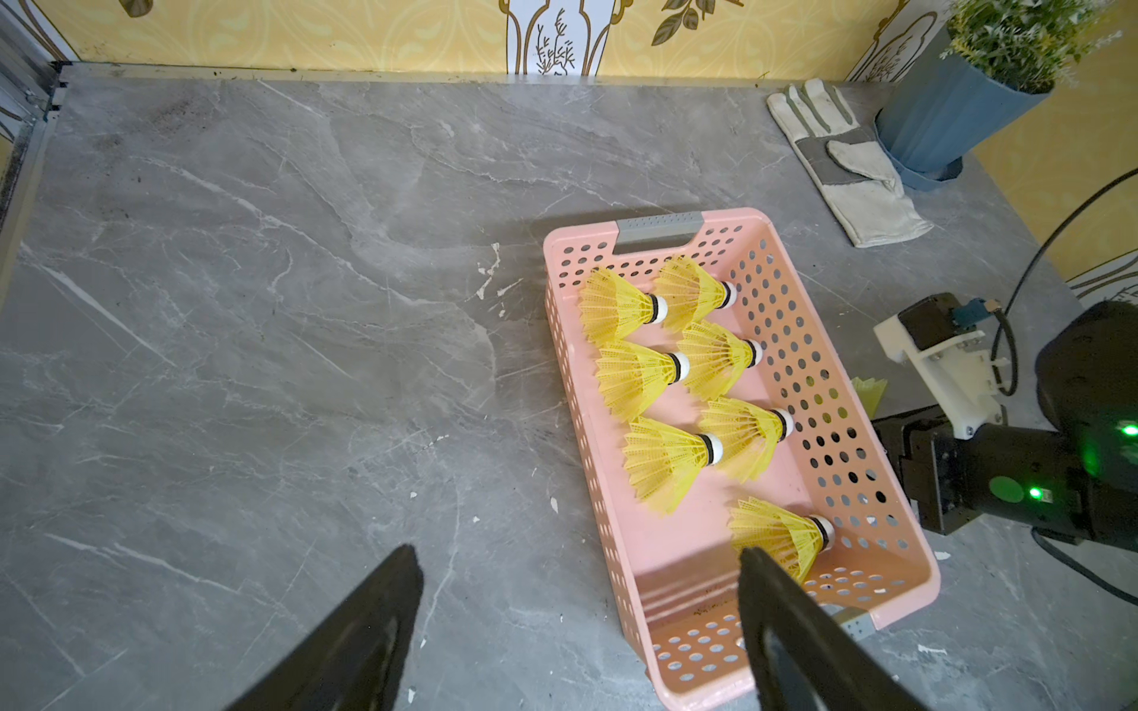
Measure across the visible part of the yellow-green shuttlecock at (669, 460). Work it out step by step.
Real span: about 6.1 cm
Endpoints: (657, 509), (678, 429)
Apparent span = sqrt((678 - 657)^2 + (509 - 429)^2) = 83 px
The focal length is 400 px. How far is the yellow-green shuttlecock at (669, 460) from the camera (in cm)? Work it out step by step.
Distance = focal length * real span / apparent span = 400 * 6.1 / 83 = 29.4 cm
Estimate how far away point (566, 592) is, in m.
0.291
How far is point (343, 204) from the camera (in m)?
0.375
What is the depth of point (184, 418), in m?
0.289
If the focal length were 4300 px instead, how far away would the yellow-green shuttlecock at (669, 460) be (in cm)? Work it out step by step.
Distance = focal length * real span / apparent span = 4300 * 6.1 / 83 = 316.0 cm
